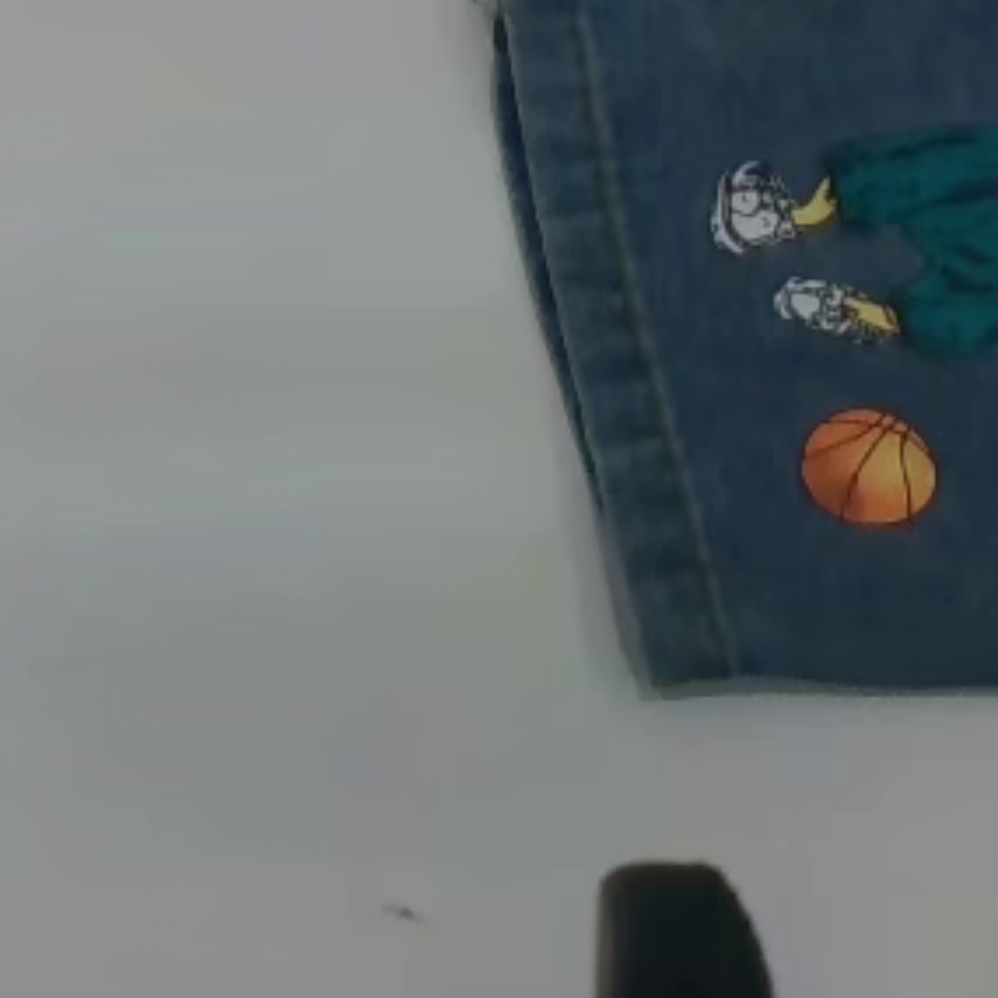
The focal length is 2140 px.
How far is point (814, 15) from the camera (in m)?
0.49
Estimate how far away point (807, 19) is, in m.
0.49
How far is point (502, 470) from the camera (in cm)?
44.2
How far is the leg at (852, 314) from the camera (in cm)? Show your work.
Real span ≈ 2.5 cm
Endpoints: (781, 291), (898, 330)
Span in pixels = √((898 − 781)² + (330 − 291)²) = 123 px
Distance = focal length × real span / span in pixels = 2140 × 2.5 / 123 = 43.5 cm
